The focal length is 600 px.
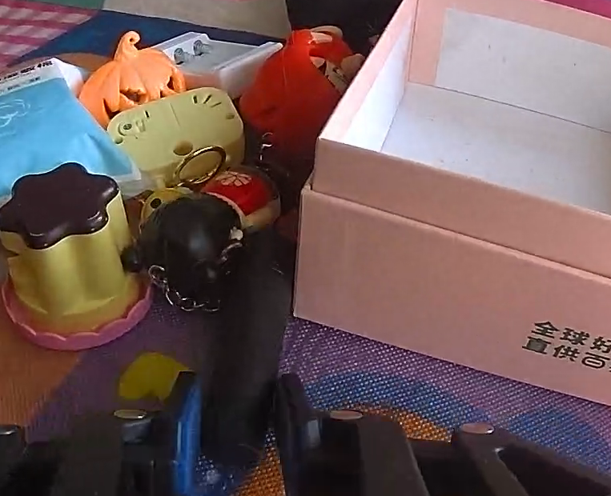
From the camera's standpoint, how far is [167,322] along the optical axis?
19.4 cm

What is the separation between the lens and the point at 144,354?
0.184 m

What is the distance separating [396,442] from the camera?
0.089 m

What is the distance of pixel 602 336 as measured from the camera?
0.158 meters

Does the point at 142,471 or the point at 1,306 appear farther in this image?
the point at 1,306

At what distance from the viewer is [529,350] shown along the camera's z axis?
17.4 centimetres

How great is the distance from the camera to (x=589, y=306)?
0.155 meters

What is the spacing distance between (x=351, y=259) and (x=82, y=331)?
0.089 meters

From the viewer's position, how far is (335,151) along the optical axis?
159 mm

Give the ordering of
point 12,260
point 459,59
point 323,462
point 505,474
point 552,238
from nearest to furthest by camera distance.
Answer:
point 505,474
point 323,462
point 552,238
point 12,260
point 459,59

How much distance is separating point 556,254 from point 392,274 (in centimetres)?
5.0

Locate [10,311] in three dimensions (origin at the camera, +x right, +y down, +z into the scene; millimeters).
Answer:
(-100, 22, 185)

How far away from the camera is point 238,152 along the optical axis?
239 mm

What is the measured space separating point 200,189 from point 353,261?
0.223 feet

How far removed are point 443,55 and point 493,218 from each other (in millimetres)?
193

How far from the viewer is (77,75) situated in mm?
247

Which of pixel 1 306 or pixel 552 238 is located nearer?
pixel 552 238

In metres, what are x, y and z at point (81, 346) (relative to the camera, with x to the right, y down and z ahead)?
(-0.072, 0.032, 0.182)

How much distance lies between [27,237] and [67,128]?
0.061 metres

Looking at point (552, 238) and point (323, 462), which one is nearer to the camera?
point (323, 462)

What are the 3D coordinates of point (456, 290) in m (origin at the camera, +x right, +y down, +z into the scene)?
(0.045, 0.013, 0.174)

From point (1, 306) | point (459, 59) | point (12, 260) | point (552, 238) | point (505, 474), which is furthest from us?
point (459, 59)

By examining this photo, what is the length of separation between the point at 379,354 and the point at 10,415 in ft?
0.387
